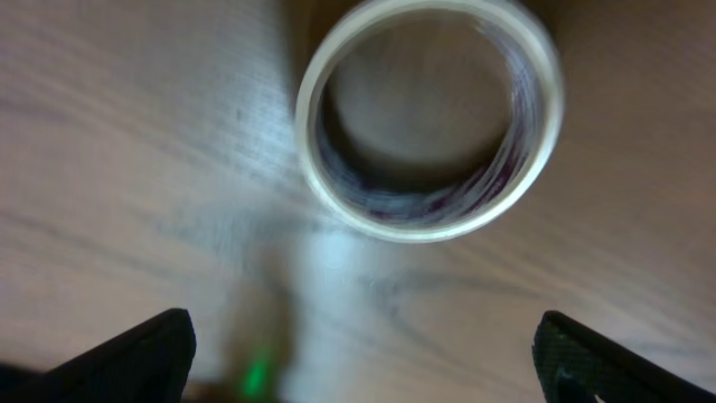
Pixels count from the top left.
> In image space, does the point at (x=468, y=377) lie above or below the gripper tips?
Below.
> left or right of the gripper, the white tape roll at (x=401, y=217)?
Right.
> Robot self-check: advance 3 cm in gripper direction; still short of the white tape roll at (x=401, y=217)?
Yep.
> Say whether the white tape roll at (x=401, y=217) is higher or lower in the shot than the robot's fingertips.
Higher.
